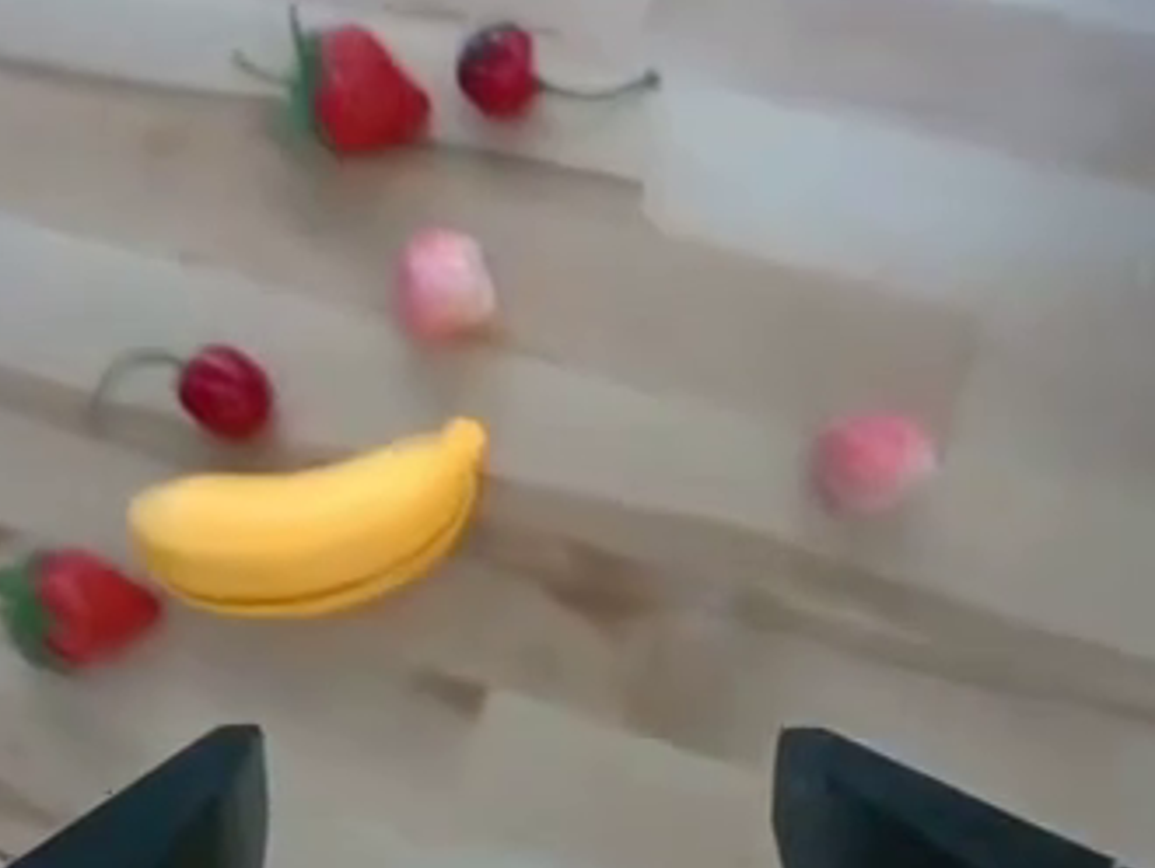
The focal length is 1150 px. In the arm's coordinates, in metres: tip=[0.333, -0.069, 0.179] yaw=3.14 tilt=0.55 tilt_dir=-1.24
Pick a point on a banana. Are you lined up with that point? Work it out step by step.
Banana: pixel (281, 547)
Where the gripper would land: (628, 767)
Error right in the image ≈ -0.083 m
Error up in the image ≈ 0.053 m
Image right, in the arm's axes = (cos(yaw), sin(yaw)) = (cos(3.14), sin(3.14)) = (-1.000, 0.002)
Image up, in the arm's axes = (-sin(yaw), cos(yaw)) = (-0.002, -1.000)
Move = error right * image right + error up * image up = -0.083 * (-1.000, 0.002) + 0.053 * (-0.002, -1.000) = (0.083, -0.053) m
New position = tip + move = (0.333, -0.069) + (0.083, -0.053) = (0.416, -0.122) m
Length of the move = sqrt(0.083^2 + (-0.053)^2) = 0.098 m
Lined up (within 0.02 m)? 0.098 >= 0.02, so no
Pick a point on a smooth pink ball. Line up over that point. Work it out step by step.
Smooth pink ball: pixel (442, 264)
Where the gripper would land: (628, 767)
Error right in the image ≈ -0.044 m
Error up in the image ≈ 0.128 m
Image right, in the arm's axes = (cos(yaw), sin(yaw)) = (cos(3.14), sin(3.14)) = (-1.000, 0.002)
Image up, in the arm's axes = (-sin(yaw), cos(yaw)) = (-0.002, -1.000)
Move = error right * image right + error up * image up = -0.044 * (-1.000, 0.002) + 0.128 * (-0.002, -1.000) = (0.044, -0.128) m
New position = tip + move = (0.333, -0.069) + (0.044, -0.128) = (0.377, -0.197) m
Length of the move = sqrt(0.044^2 + (-0.128)^2) = 0.135 m
Lined up to begin with (within 0.02 m)? 0.135 >= 0.02, so no
